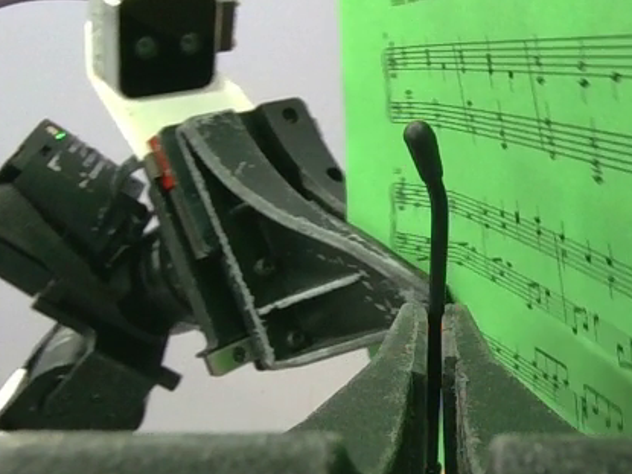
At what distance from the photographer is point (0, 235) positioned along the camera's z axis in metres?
0.321

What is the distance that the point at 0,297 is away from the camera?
0.675m

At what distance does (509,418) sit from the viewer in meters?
0.080

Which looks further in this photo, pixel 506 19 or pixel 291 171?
pixel 291 171

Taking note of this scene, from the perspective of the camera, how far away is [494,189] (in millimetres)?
154

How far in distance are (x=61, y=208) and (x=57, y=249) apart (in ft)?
0.064

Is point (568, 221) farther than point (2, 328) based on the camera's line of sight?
No

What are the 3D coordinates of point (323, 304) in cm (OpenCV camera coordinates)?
(0.4, 2.5, 24.8)

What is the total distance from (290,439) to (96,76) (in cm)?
27.3

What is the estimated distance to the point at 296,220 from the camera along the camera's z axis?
238 millimetres

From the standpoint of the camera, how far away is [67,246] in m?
0.320

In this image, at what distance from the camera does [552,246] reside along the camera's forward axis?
13.5 centimetres

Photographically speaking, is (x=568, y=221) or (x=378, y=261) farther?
(x=378, y=261)

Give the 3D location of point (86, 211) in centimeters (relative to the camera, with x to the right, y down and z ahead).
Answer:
(-10.0, -1.1, 31.9)

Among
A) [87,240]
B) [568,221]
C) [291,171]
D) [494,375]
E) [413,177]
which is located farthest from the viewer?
[87,240]

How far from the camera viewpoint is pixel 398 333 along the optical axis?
12.0 cm

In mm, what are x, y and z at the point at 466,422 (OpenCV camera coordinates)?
(19, 23, 80)

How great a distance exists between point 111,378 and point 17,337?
386mm

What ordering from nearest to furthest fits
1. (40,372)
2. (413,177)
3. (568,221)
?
(568,221), (413,177), (40,372)

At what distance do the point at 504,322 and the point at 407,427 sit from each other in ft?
0.312

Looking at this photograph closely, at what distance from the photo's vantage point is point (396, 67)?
19.3 centimetres

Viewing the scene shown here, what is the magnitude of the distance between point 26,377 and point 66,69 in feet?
1.175

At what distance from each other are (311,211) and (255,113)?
0.059 metres
